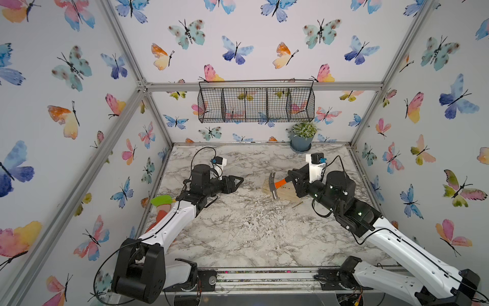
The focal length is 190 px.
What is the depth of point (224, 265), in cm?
79.3
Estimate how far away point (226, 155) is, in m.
1.172
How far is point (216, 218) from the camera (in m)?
0.921
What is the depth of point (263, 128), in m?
1.198
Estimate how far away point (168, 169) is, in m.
1.112
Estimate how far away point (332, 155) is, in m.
1.180
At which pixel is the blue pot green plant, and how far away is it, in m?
(301, 134), 1.099 m
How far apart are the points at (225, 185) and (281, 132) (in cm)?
63.1
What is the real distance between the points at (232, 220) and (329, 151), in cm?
72.7
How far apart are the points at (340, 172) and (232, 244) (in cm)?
57.1
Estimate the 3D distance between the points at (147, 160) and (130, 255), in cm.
72.3
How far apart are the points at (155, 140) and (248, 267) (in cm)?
84.6
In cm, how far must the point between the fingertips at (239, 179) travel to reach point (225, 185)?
10.6
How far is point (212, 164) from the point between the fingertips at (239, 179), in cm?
14.9
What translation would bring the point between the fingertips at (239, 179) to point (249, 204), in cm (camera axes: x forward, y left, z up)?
14.1, -4.2, -14.0
